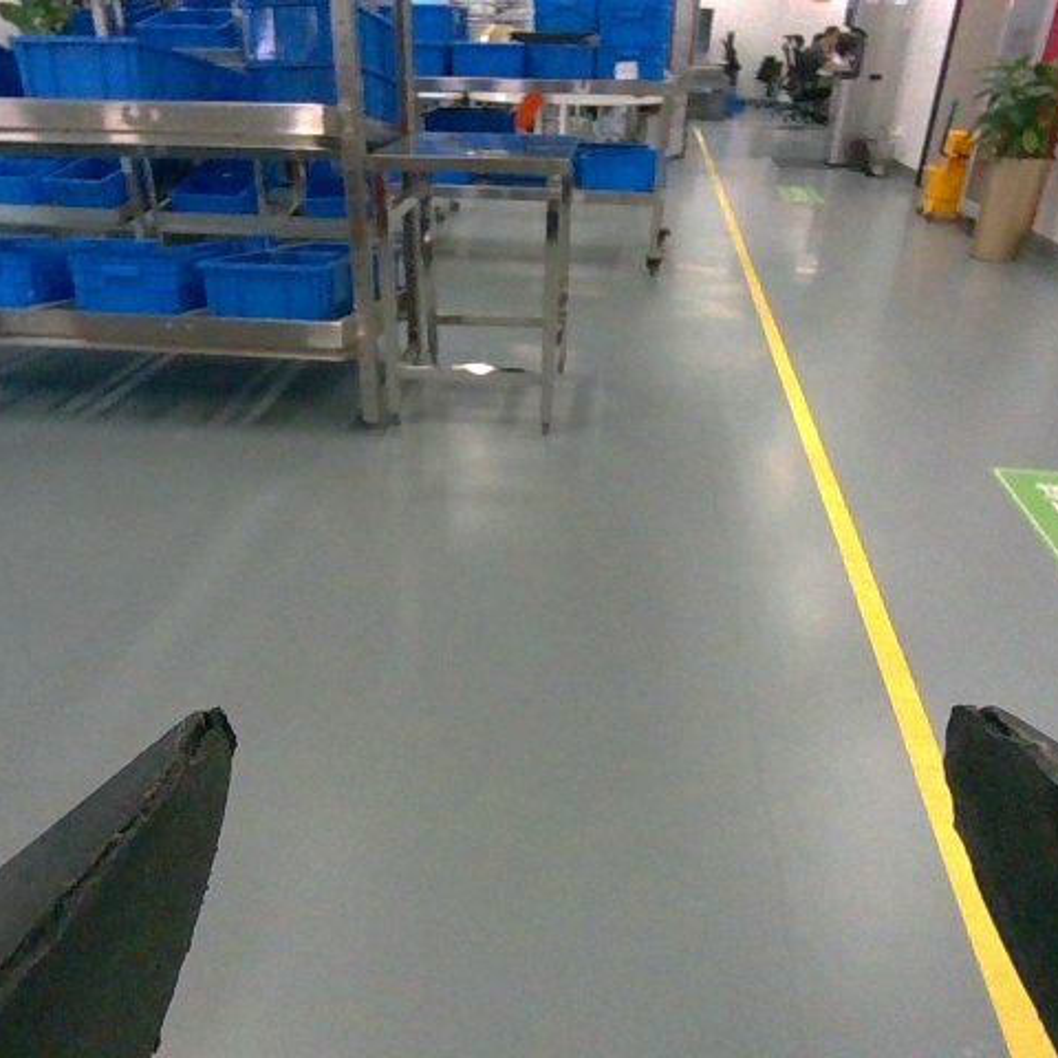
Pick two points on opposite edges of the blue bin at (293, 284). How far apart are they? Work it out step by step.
Actual span ≈ 39.7 cm
Endpoints: (206, 284), (351, 284)
Span in pixels = 351 − 206 = 145 px
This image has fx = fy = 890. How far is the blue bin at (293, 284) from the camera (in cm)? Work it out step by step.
Distance from the camera = focal length × actual span ÷ span in pixels = 890 × 39.7 ÷ 145 = 243.7 cm
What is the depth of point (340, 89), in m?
2.21
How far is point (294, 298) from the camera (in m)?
2.40
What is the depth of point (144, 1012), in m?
0.08
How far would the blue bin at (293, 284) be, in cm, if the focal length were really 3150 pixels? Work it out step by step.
Distance from the camera = focal length × actual span ÷ span in pixels = 3150 × 39.7 ÷ 145 = 862.4 cm
